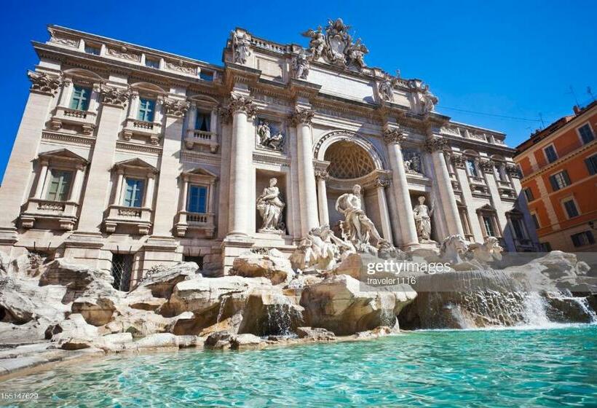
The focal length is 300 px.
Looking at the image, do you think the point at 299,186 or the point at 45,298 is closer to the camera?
the point at 45,298

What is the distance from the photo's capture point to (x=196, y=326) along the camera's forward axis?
314 inches

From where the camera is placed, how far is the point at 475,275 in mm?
9734

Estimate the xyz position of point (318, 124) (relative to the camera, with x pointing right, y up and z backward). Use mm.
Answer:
(1223, 4826, -18578)

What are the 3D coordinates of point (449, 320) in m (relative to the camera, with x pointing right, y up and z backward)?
(4.64, -3.57, -9.34)

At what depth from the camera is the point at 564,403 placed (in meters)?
2.51

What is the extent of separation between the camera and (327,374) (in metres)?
3.96

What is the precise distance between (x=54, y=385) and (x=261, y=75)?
17.3 meters

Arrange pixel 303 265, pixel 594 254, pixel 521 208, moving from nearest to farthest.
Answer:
pixel 303 265 < pixel 594 254 < pixel 521 208

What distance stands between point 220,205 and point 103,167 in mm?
5448

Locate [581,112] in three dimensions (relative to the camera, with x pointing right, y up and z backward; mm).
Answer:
(22758, 7352, -24469)

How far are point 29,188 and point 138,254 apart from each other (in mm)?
5110

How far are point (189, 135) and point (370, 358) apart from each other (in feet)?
46.7

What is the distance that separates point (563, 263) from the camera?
44.8ft

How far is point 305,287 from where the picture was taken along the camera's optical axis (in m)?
8.87

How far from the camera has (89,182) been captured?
43.8ft

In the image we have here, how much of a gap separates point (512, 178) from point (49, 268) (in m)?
30.3

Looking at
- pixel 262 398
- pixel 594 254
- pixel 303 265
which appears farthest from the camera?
pixel 594 254

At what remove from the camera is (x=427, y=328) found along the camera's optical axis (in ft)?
30.6

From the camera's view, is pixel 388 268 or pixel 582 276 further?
pixel 582 276

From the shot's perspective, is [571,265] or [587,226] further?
[587,226]

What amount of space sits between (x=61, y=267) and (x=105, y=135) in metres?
7.03

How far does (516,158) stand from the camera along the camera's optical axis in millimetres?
30141
